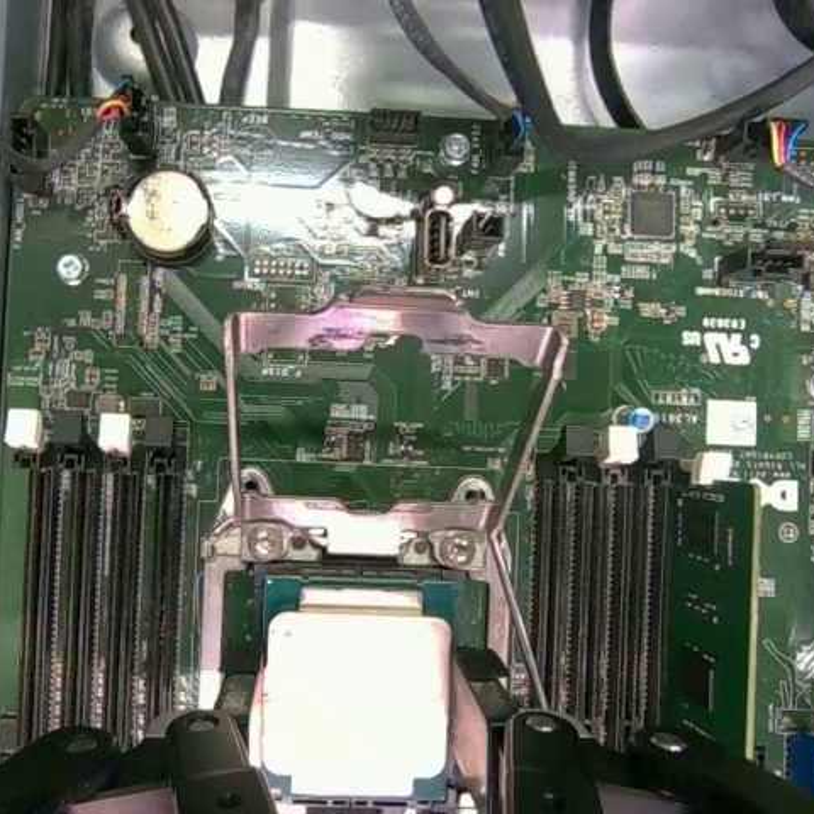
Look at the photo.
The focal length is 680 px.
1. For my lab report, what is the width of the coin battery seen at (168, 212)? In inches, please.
around 0.9 inches
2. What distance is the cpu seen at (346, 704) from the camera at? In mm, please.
around 153 millimetres
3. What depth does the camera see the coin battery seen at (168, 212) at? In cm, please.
around 16.4 centimetres
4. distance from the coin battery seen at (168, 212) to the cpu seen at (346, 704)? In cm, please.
around 12.4 centimetres
